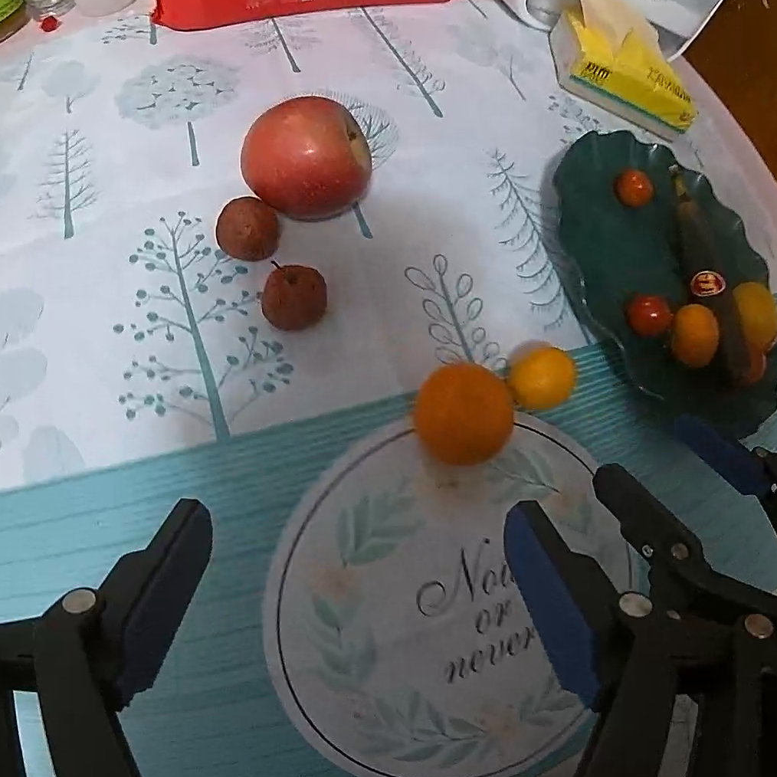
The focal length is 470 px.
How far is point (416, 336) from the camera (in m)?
0.235
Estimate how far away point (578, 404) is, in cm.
24.0
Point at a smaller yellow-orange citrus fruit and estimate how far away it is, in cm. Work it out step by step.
Location: (543, 376)
Opposite edges: (535, 346), (549, 410)
Size in the image = √((549 − 535)² + (410 − 346)²) = 66 px
True size ≈ 3.2 cm
Depth = focal length × true size / size in the image = 470 × 3.2 / 66 = 22.8 cm
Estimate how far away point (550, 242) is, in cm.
26.9
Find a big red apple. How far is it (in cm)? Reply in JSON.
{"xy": [307, 158], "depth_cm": 19.4}
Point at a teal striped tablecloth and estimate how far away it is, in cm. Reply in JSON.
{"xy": [49, 556], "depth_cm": 17.7}
